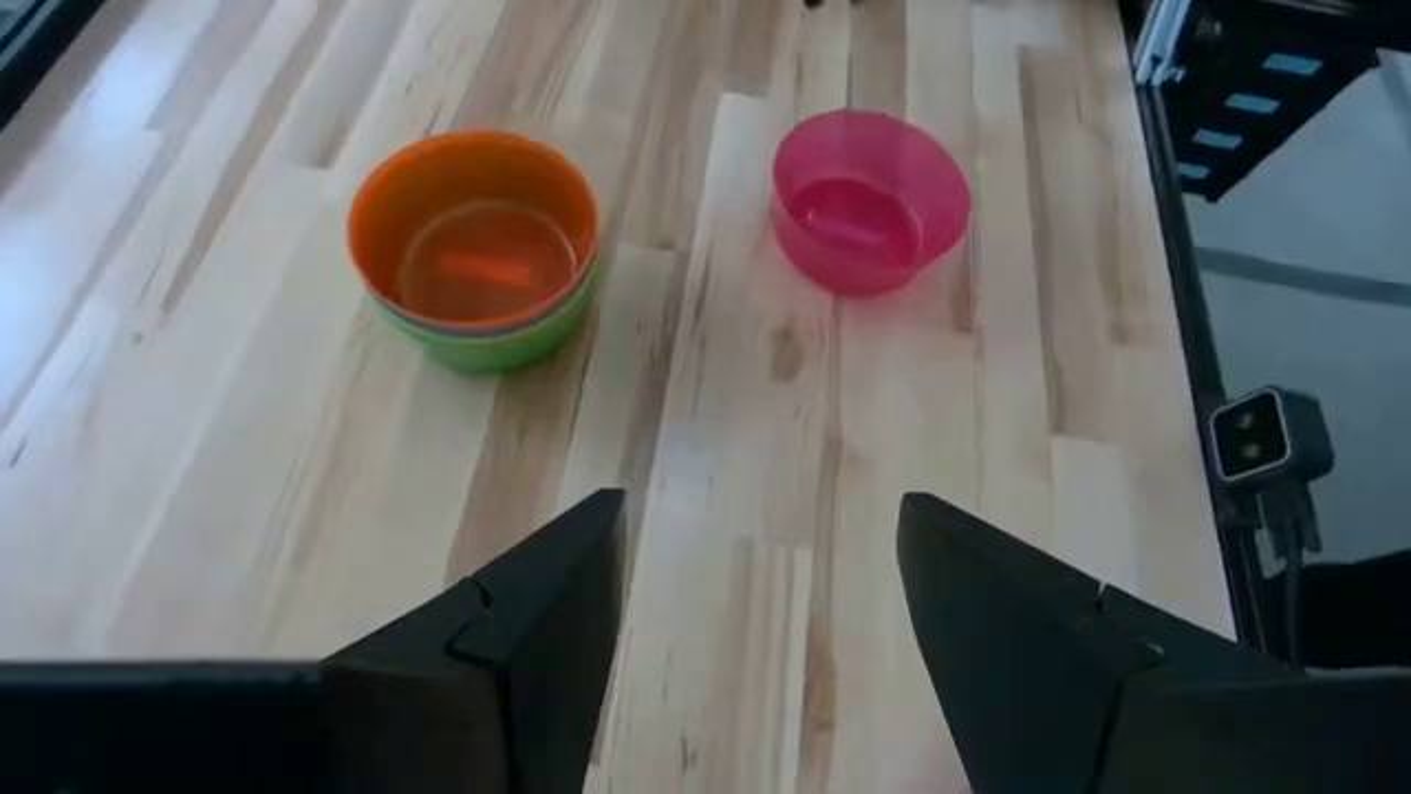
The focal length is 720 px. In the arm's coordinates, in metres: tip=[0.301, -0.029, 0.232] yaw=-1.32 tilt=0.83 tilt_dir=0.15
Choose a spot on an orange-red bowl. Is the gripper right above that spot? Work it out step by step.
Orange-red bowl: pixel (475, 232)
Going straight down, the gripper lands at: (673, 690)
Offset right in the picture: about -0.117 m
Offset up in the picture: about 0.228 m
Picture right, in the arm's axes = (cos(yaw), sin(yaw)) = (cos(-1.32), sin(-1.32)) = (0.248, -0.969)
Picture up, in the arm's axes = (-sin(yaw), cos(yaw)) = (0.969, 0.248)
Move = offset right * picture right + offset up * picture up = -0.117 * (0.248, -0.969) + 0.228 * (0.969, 0.248) = (0.192, 0.170) m
New position = tip + move = (0.301, -0.029) + (0.192, 0.170) = (0.493, 0.141) m
Distance to move = sqrt(0.192^2 + 0.170^2) = 0.256 m
Lined up (within 0.02 m)? 0.256 >= 0.02, so no
